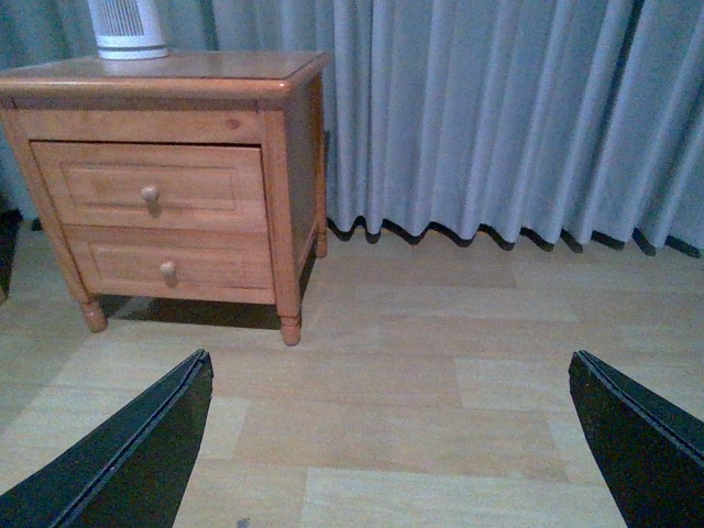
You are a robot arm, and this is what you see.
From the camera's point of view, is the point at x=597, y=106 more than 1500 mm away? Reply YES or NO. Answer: NO
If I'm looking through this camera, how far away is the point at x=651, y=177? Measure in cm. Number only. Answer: 97.5
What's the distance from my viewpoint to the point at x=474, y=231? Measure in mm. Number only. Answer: 1112
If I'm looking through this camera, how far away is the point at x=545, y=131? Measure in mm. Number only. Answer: 969
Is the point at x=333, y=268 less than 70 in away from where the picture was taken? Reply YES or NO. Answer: YES
